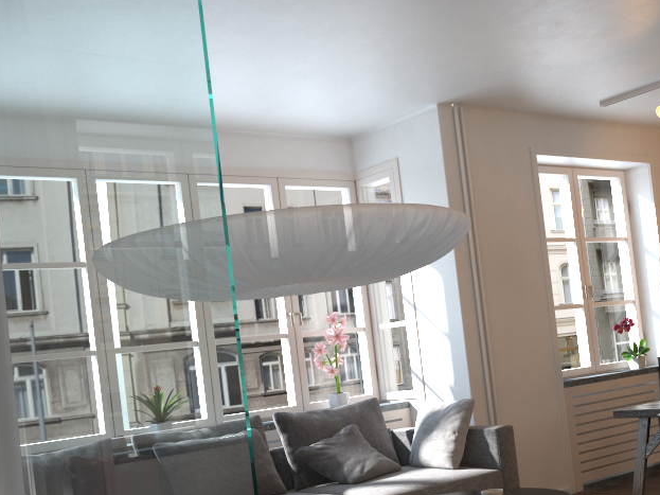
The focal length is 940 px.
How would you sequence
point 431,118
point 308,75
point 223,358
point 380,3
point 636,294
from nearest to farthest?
point 223,358 → point 380,3 → point 308,75 → point 431,118 → point 636,294

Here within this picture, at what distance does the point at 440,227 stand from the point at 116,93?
144 cm

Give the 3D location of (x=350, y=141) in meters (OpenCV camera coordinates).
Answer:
(0.15, -0.78, 7.12)

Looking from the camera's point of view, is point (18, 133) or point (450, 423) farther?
point (450, 423)

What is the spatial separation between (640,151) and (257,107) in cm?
345

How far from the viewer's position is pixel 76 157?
7.91 ft

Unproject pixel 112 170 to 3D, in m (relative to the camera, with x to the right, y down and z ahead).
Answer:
(-0.50, -0.18, 2.25)

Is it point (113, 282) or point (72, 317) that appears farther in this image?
point (72, 317)

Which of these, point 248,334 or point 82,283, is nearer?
point 82,283

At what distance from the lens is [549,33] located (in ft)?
17.0

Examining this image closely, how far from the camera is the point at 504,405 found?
6.30m

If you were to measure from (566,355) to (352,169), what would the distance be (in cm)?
4550

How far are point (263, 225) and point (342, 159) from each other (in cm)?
407

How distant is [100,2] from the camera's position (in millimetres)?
2269

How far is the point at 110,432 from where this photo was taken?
2314 millimetres

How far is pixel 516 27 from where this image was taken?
5.04 metres

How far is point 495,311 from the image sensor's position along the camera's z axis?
6.39 metres

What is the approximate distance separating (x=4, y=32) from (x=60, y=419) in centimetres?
110

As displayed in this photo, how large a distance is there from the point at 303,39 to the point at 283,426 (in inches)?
88.8

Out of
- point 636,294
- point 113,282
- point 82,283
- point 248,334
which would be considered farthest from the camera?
point 248,334

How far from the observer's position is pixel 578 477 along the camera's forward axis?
6632 millimetres

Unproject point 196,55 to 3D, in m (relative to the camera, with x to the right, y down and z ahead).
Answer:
(-0.26, -0.38, 1.92)

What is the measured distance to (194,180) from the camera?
6.38ft
